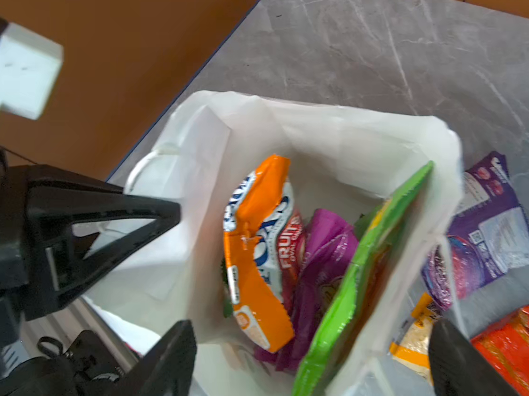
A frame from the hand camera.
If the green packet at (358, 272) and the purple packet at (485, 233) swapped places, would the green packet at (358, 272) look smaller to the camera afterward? Yes
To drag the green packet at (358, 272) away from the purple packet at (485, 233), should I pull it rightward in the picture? No
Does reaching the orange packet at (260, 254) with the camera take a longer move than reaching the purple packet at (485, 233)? No
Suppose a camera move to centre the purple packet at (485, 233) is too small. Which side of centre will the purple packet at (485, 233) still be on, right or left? Right
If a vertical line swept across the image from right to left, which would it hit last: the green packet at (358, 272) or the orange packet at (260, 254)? The orange packet
